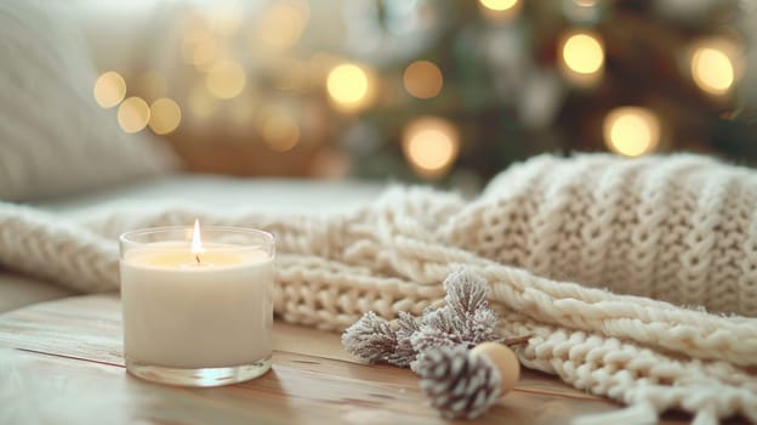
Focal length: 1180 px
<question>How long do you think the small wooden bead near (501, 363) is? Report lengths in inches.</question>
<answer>1.0 inches.</answer>
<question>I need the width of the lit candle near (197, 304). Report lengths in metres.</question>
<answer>0.083 metres.</answer>
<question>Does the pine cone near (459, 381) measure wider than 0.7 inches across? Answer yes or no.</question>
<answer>Yes.</answer>
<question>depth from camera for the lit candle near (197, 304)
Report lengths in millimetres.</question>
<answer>591 millimetres.</answer>
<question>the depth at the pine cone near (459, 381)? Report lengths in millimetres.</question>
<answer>546 millimetres.</answer>
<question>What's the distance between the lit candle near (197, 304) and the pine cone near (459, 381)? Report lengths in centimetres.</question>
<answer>14.0 centimetres.</answer>
